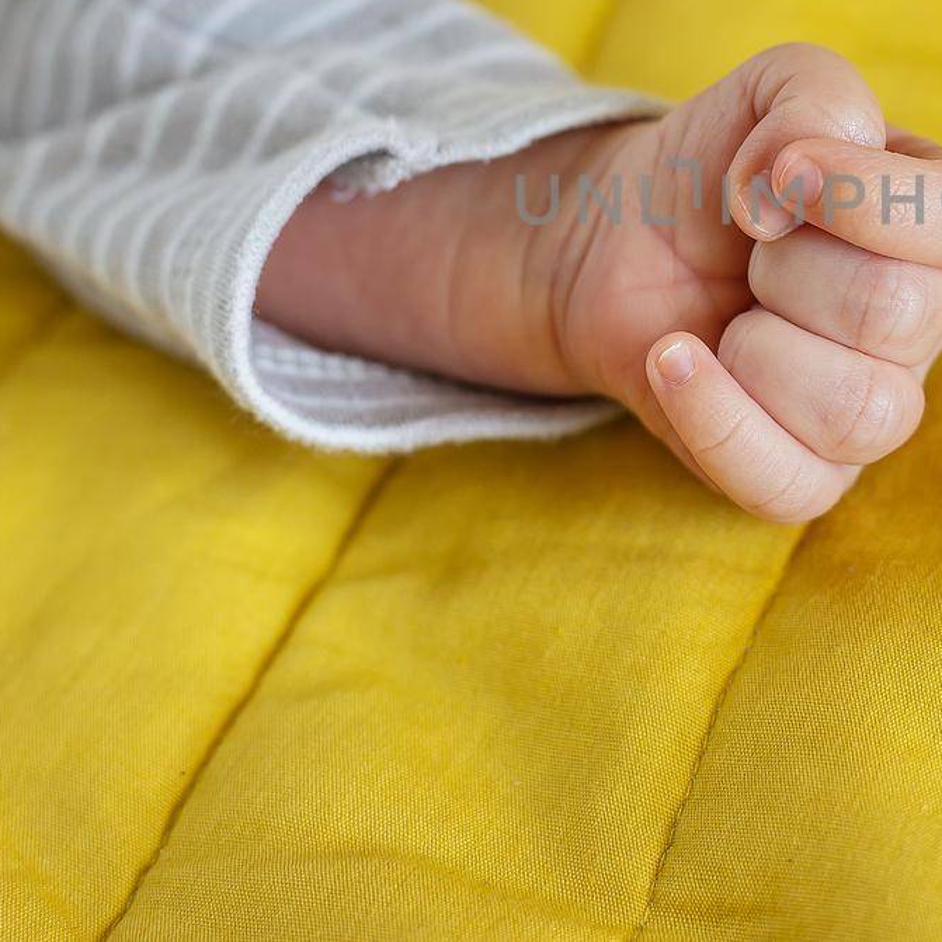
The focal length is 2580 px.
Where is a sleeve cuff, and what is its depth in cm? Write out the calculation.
Location: (354, 381)
Opposite edges: (273, 426), (560, 89)
Span in the image = √((560 − 273)² + (426 − 89)²) = 443 px
Actual span ≈ 5.0 cm
Depth = focal length × actual span / span in the image = 2580 × 5.0 / 443 = 29.1 cm
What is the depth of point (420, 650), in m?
0.276
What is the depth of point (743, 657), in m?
0.268
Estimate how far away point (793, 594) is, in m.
0.271
